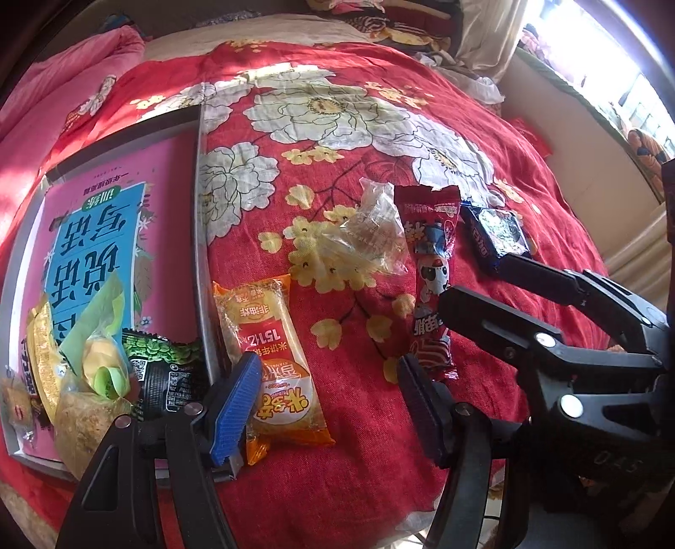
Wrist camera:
dist the surface at 533,154 to the orange snack packet at 274,359: 429 millimetres
the surface at 143,454 depth estimate: 54 millimetres
the orange snack packet at 274,359 distance from viewpoint: 115 millimetres
measured depth of the surface at 223,212: 171 millimetres
